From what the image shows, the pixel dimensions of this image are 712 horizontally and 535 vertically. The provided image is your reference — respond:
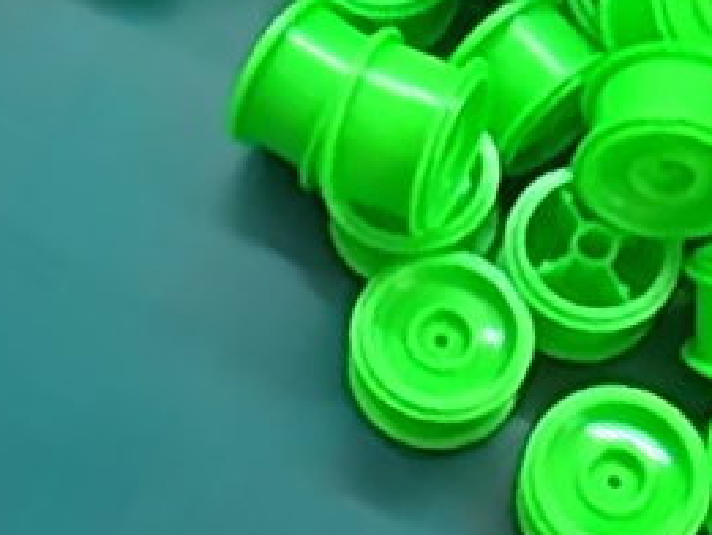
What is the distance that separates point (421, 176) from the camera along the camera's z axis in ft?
0.963

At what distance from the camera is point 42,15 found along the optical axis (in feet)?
1.183

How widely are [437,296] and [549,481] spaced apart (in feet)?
0.133

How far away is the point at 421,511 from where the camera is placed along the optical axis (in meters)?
0.322

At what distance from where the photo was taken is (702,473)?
303 millimetres

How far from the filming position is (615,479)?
0.304 metres

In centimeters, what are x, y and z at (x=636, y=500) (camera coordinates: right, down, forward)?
(5.1, 4.3, 30.3)

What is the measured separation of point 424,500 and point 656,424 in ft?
0.159

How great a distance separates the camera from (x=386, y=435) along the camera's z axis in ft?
1.071

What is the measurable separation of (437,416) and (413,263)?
0.029 m

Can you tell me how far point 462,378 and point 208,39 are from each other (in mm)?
99

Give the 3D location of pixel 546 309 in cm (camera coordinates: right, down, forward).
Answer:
(3.6, 0.8, 31.4)

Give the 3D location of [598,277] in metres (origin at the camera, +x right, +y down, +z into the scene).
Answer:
(0.046, 0.002, 0.317)

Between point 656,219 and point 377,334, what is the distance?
5.6cm

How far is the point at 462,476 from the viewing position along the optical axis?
0.326 m

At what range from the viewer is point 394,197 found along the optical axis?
0.982ft

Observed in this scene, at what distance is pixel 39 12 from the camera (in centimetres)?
36.1
